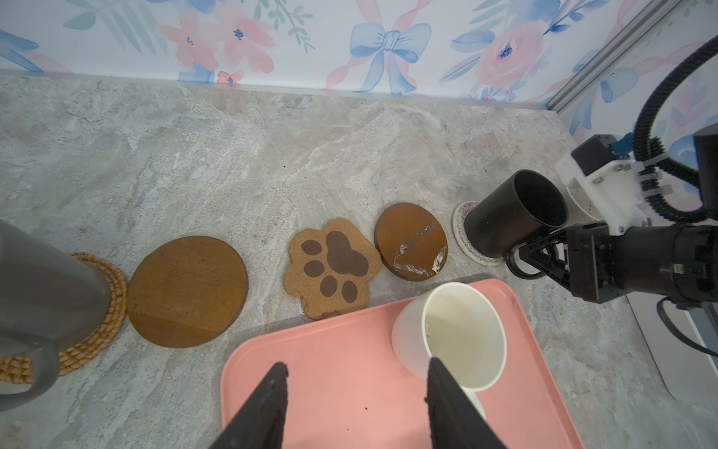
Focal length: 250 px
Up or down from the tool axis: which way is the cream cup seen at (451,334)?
To aim directly at the cream cup seen at (451,334), the end effector must shift, in its own frame, down.
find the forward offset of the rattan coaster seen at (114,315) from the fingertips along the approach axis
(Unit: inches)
Something like 4.5 inches.
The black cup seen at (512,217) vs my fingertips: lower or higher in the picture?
In the picture, the black cup seen at (512,217) appears higher than the fingertips.
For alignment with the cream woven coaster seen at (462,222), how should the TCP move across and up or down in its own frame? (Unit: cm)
Shift 16.3 centimetres to the right and 7.6 centimetres down.
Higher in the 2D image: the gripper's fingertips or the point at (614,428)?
The gripper's fingertips are higher in the 2D image.
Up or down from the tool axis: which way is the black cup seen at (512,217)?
In the gripper frame, the vertical direction toward the black cup seen at (512,217) is down.
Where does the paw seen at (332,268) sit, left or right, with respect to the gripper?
The answer is left.
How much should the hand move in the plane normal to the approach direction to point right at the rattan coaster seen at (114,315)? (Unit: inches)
Aligning the claw with the rattan coaster seen at (114,315) in gripper coordinates takes 8.8 inches to the left and 3.4 inches down.
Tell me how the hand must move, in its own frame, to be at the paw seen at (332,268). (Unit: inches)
Using the gripper's own axes, the move from the fingertips to the paw seen at (332,268) is 1.0 inches to the left, 3.5 inches down and 7.4 inches forward.
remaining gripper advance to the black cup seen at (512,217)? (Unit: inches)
That'd be 8.9 inches.
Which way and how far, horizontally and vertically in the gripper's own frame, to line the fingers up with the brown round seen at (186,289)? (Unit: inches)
Aligning the claw with the brown round seen at (186,289) in gripper coordinates takes 6.7 inches to the left and 3.1 inches down.
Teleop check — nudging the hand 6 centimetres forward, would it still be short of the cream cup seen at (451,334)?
Yes.
